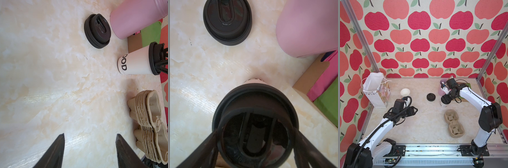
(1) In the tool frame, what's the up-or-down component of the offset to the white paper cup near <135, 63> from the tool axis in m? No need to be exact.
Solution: up 0.01 m
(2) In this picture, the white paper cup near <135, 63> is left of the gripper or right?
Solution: right
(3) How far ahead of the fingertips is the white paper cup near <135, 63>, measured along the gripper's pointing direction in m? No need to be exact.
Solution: 0.21 m
